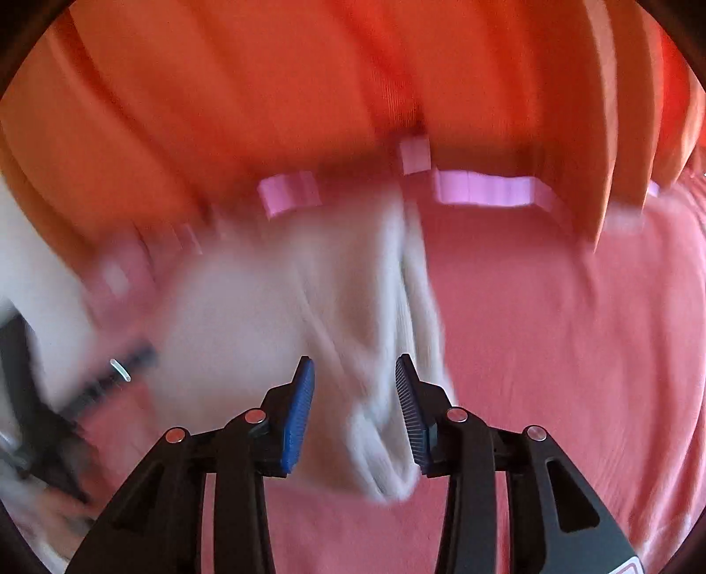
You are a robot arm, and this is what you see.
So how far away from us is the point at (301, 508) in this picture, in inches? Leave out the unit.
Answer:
5.7
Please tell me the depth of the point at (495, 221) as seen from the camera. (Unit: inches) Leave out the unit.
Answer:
10.3
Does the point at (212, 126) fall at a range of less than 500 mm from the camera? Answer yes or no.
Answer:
Yes.
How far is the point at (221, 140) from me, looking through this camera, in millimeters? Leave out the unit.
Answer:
278
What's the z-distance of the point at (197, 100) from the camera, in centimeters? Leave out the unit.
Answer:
22.4
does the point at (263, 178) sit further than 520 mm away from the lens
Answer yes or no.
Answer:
No.
